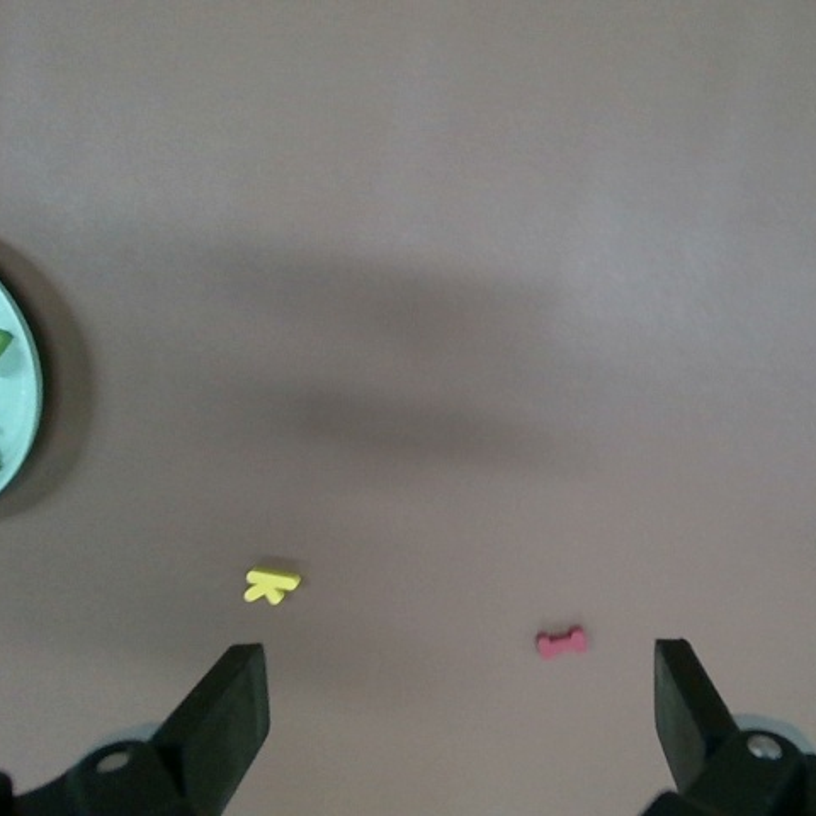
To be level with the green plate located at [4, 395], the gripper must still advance 0.262 m.
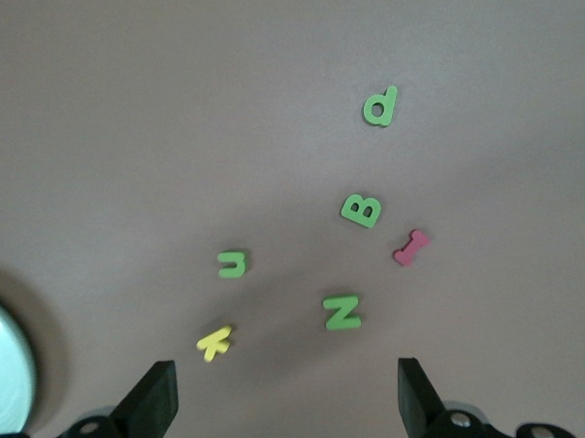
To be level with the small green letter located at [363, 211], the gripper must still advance 0.173 m.
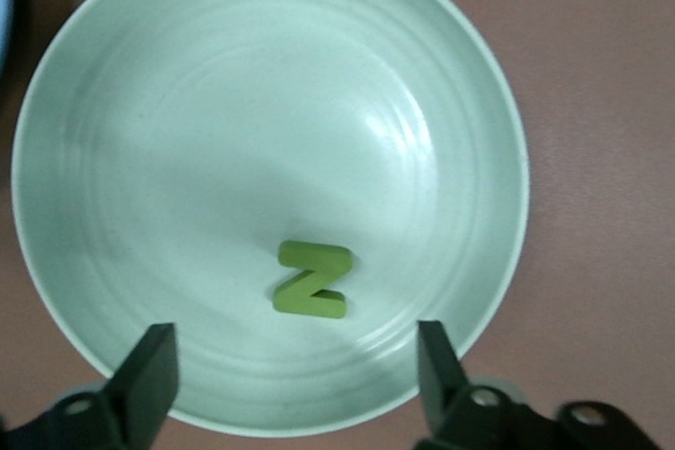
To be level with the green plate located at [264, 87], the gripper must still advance 0.062 m.
